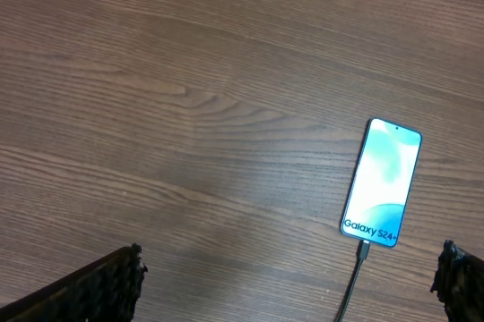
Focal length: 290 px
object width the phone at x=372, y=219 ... 7 cm
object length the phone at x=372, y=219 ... 16 cm
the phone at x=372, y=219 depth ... 37 cm
